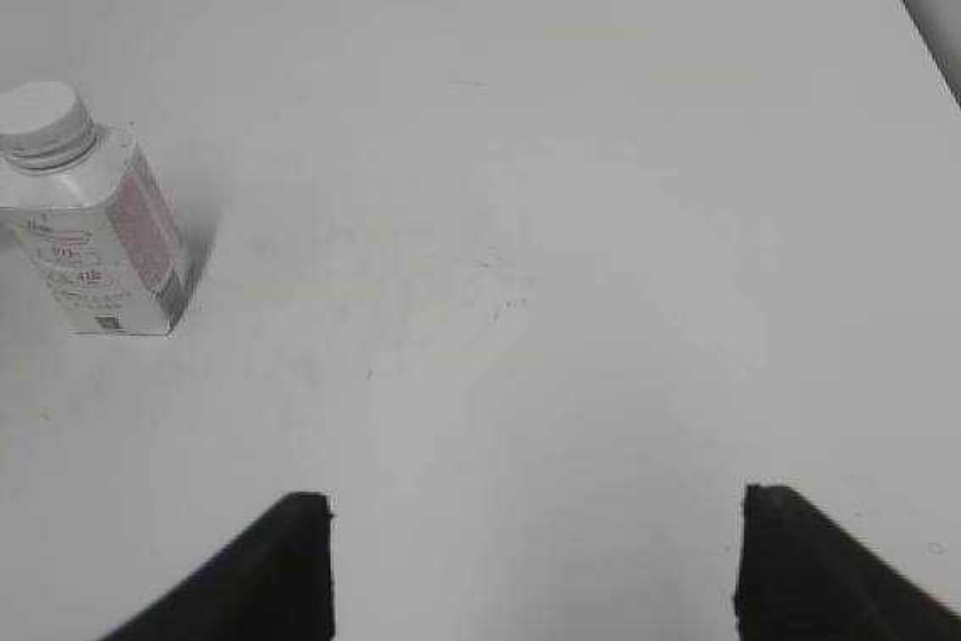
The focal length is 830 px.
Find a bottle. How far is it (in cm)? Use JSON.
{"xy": [100, 221], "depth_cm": 38.3}
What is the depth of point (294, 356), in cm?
43.5
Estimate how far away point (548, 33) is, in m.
0.614
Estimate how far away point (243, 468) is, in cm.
39.5
